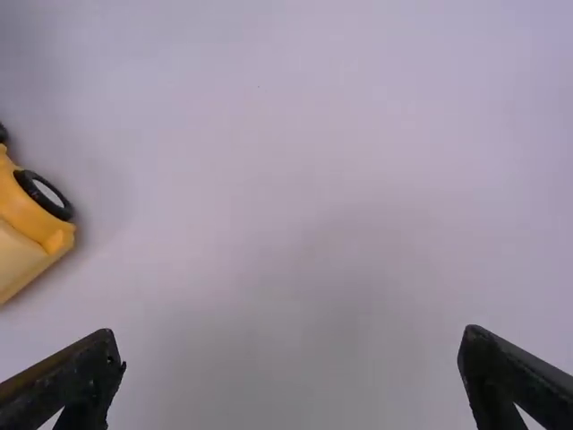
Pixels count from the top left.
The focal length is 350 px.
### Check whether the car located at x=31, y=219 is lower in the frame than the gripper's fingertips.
no

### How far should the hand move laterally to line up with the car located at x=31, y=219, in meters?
left by 0.099 meters

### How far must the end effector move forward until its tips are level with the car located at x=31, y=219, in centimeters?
4.9 centimeters

